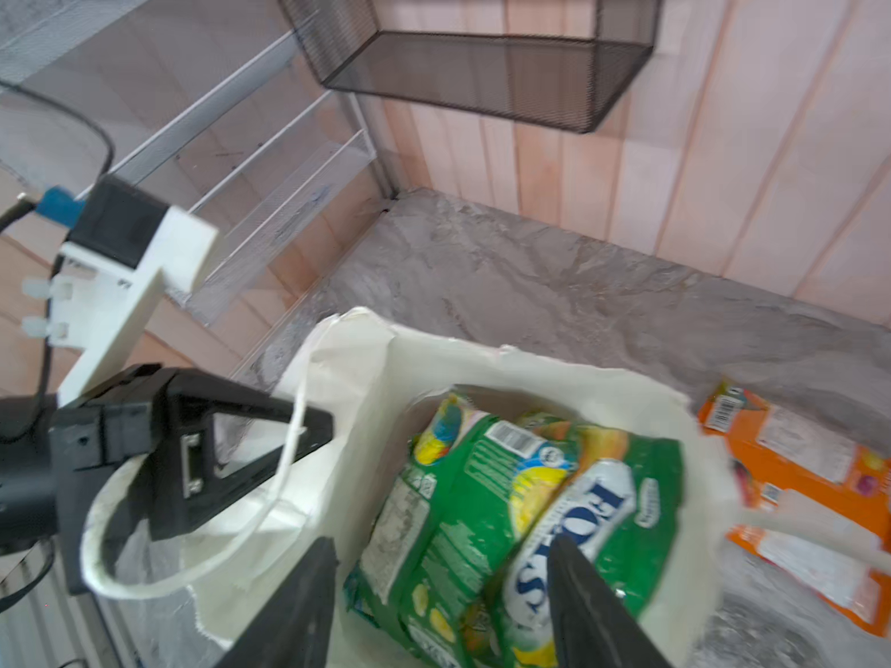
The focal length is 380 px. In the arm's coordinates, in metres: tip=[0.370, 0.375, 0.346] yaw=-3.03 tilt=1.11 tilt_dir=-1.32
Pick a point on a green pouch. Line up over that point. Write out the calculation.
Green pouch: pixel (511, 535)
Spot straight below the gripper: (510, 597)
Gap right in the image ≈ 0.003 m
Gap up in the image ≈ 0.025 m
Image right, in the arm's axes = (cos(yaw), sin(yaw)) = (cos(-3.03), sin(-3.03)) = (-0.994, -0.111)
Image up, in the arm's axes = (-sin(yaw), cos(yaw)) = (0.111, -0.994)
Move = gap right × image right + gap up × image up = 0.003 × (-0.994, -0.111) + 0.025 × (0.111, -0.994) = (0.000, -0.025) m
New position = tip + move = (0.370, 0.375) + (0.000, -0.025) = (0.370, 0.350) m
Distance to move = √(0.000² + (-0.025)²) = 0.025 m
Lined up before the move (within 0.02 m)? 0.025 ≥ 0.02, so no
